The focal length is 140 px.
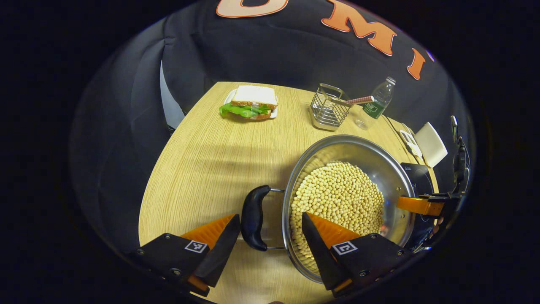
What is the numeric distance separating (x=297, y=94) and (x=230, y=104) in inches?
10.03

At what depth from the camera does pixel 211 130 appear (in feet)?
0.849

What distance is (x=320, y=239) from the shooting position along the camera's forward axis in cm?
8.4

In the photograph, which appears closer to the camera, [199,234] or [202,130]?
[199,234]

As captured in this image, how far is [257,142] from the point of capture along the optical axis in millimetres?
255

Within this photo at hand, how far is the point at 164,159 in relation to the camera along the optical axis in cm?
20.3

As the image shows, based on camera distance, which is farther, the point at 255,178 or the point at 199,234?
the point at 255,178

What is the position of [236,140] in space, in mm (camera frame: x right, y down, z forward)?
(-63, -30, 251)

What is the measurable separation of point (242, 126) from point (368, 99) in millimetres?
274

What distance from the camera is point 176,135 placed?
0.787 feet

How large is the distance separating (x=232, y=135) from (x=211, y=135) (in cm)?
4.2

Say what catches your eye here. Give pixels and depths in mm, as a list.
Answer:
- pot (346, 198): 191 mm
- bench (202, 160): 214 mm

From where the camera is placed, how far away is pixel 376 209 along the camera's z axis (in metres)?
0.176

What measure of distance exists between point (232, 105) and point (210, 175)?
16.3 centimetres

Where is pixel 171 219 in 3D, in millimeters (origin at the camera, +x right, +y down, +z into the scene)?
(-150, 113, 141)

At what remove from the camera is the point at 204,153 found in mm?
224

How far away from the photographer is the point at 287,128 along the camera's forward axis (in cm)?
29.1

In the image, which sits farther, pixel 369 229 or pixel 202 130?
pixel 202 130
